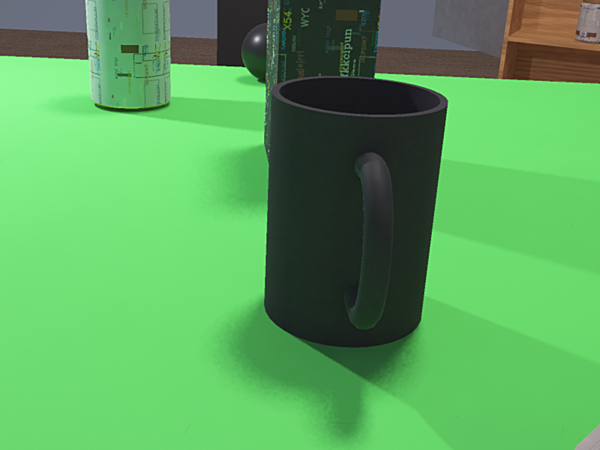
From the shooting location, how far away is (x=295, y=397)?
27.1cm

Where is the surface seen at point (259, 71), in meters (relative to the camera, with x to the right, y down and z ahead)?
(-0.039, -0.147, 0.733)

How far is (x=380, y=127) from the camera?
26.9 centimetres

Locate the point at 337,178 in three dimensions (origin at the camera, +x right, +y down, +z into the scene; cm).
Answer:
(1.4, -1.7, 27.7)

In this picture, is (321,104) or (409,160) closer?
(409,160)

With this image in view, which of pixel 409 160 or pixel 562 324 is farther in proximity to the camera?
pixel 562 324

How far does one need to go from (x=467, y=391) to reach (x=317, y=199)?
0.293 ft

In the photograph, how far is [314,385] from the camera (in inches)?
10.95

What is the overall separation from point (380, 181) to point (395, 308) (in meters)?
0.07

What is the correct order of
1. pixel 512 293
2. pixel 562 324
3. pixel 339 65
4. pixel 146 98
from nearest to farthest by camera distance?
1. pixel 562 324
2. pixel 512 293
3. pixel 339 65
4. pixel 146 98

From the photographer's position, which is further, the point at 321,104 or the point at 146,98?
the point at 146,98

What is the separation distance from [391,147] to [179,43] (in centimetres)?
448.8

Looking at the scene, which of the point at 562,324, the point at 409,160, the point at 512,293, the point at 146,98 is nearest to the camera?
the point at 409,160

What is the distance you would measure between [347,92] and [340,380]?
12.5 centimetres

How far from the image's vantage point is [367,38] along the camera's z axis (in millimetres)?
443

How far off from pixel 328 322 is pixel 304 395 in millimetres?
37

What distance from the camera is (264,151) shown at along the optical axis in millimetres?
540

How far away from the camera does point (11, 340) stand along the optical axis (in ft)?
0.97

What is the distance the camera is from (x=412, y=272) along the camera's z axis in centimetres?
30.2

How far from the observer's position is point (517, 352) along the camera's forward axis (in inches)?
12.07

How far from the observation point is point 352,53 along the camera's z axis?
1.460ft

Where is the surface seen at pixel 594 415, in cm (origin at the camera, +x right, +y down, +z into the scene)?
(10.4, 6.7, 26.9)
